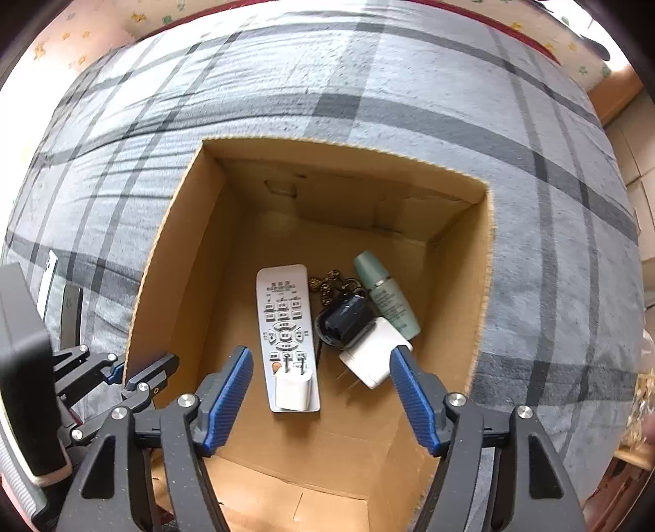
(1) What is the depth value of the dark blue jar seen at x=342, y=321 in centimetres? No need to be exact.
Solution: 19 centimetres
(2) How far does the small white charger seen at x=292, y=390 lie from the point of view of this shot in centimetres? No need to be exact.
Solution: 19 centimetres
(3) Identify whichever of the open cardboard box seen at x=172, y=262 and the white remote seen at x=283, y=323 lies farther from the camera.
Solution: the white remote
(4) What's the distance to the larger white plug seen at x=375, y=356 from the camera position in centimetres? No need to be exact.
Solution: 20 centimetres
